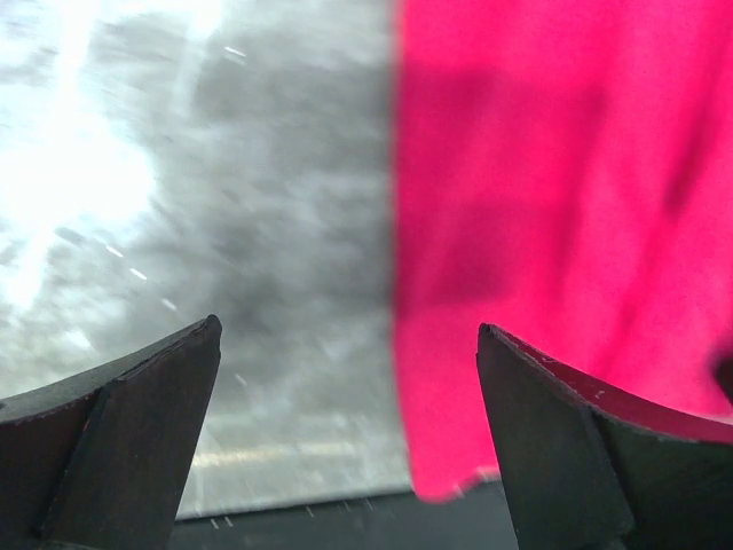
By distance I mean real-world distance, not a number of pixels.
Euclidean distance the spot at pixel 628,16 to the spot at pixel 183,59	14 cm
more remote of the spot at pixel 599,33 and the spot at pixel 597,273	The spot at pixel 597,273
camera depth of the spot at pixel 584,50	15 cm
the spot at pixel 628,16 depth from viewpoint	15 cm
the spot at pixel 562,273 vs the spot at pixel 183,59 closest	The spot at pixel 183,59
